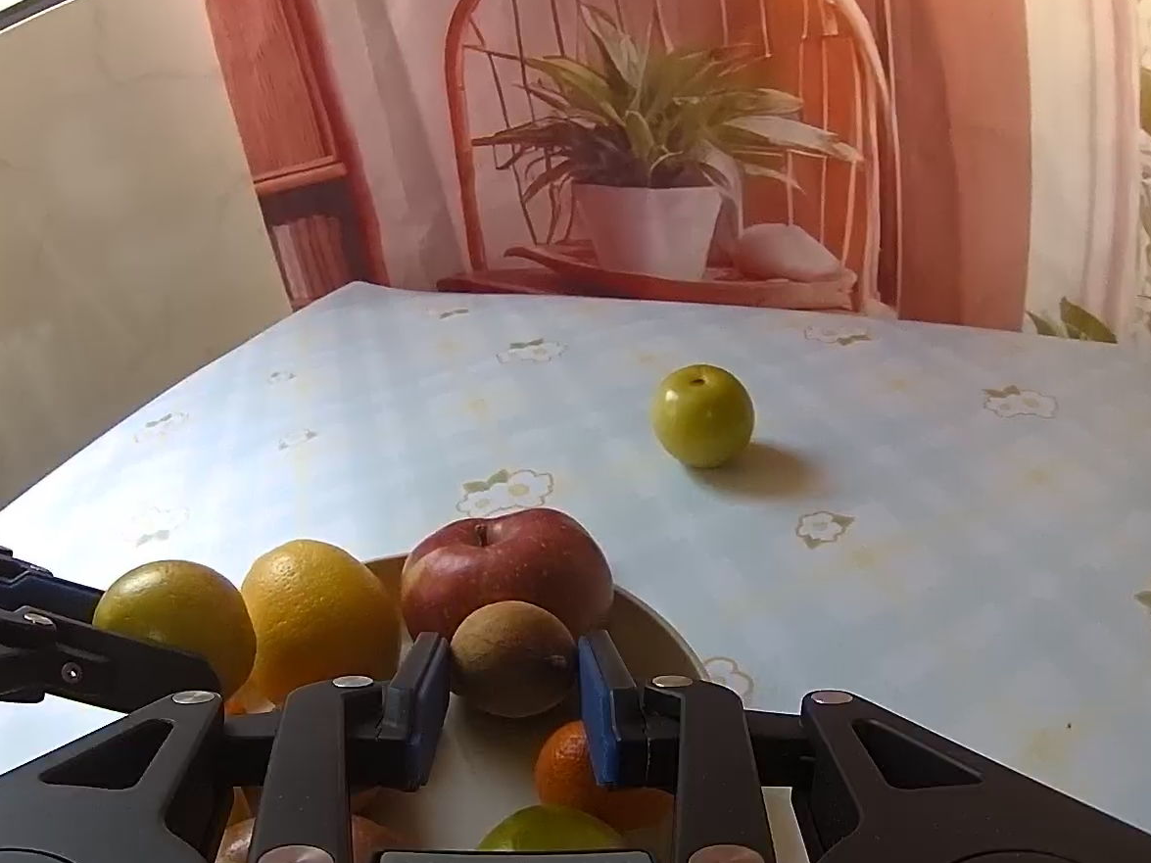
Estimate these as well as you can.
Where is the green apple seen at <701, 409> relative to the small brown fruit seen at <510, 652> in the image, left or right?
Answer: Right
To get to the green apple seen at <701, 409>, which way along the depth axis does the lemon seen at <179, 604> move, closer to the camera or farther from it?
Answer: Farther
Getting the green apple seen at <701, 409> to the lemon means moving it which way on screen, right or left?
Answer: Left
